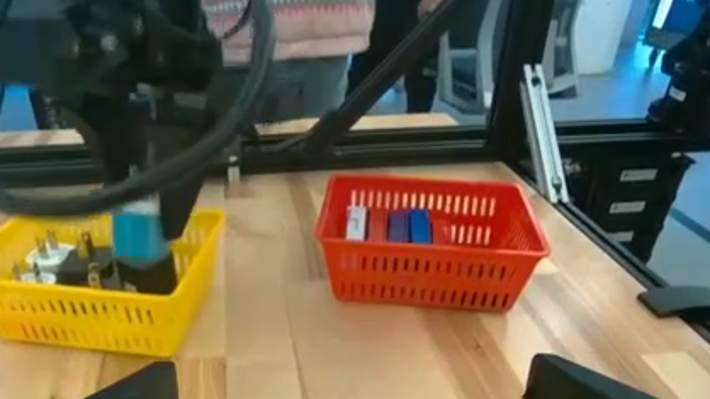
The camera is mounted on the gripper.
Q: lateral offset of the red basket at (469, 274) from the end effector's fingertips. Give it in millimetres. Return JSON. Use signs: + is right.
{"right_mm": 97}
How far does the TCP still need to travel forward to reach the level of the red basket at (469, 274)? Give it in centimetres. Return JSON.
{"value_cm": 25.4}
